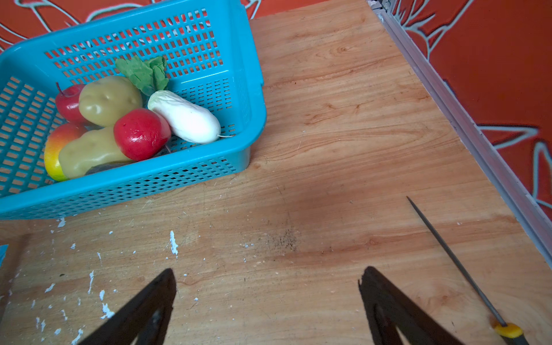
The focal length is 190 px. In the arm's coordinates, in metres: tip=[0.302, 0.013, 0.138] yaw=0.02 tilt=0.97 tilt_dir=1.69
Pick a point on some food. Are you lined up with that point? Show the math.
Food: at (140, 134)
Where the gripper would land if lowered vertically: (285, 277)
Error right in the picture ~ -0.156 m
Error up in the picture ~ 0.138 m
Picture right, in the arm's axes = (cos(yaw), sin(yaw)) = (cos(0.02), sin(0.02)) = (1.000, 0.020)
Picture up, in the arm's axes = (-sin(yaw), cos(yaw)) = (-0.020, 1.000)
Move = error right * picture right + error up * picture up = -0.156 * (1.000, 0.020) + 0.138 * (-0.020, 1.000) = (-0.159, 0.135) m
Goal = tip + move = (0.302, 0.013) + (-0.159, 0.135) = (0.143, 0.148) m
Distance to move = sqrt((-0.159)**2 + 0.135**2) = 0.209 m
Lined up (within 0.02 m)? 0.209 >= 0.02, so no
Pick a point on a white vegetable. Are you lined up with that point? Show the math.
White vegetable: at (185, 116)
Where the gripper would land if lowered vertically: (285, 277)
Error right in the picture ~ -0.118 m
Error up in the picture ~ 0.172 m
Picture right, in the arm's axes = (cos(yaw), sin(yaw)) = (cos(0.02), sin(0.02)) = (1.000, 0.020)
Picture up, in the arm's axes = (-sin(yaw), cos(yaw)) = (-0.020, 1.000)
Move = error right * picture right + error up * picture up = -0.118 * (1.000, 0.020) + 0.172 * (-0.020, 1.000) = (-0.121, 0.170) m
Goal = tip + move = (0.302, 0.013) + (-0.121, 0.170) = (0.181, 0.183) m
Distance to move = sqrt((-0.121)**2 + 0.170**2) = 0.209 m
Lined up (within 0.02 m)? 0.209 >= 0.02, so no
